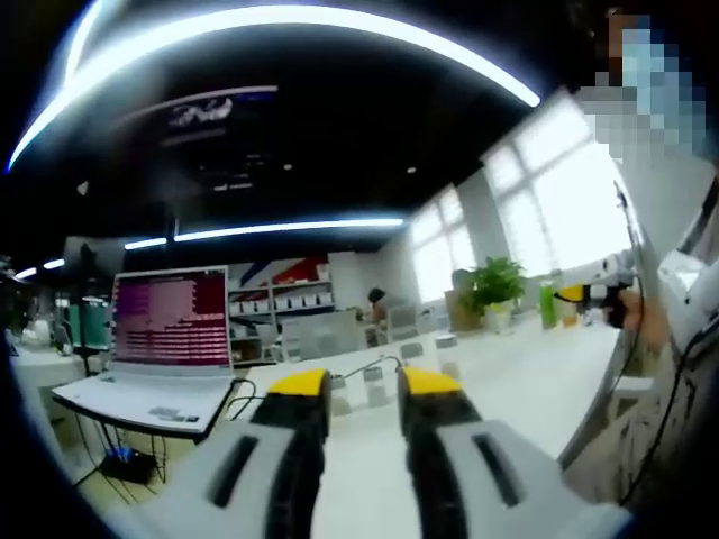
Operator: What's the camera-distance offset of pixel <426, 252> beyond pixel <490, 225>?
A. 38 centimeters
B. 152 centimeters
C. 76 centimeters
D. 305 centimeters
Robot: B
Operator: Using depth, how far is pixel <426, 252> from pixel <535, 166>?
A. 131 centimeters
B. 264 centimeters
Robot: B
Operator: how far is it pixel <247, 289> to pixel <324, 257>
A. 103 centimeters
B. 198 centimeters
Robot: B
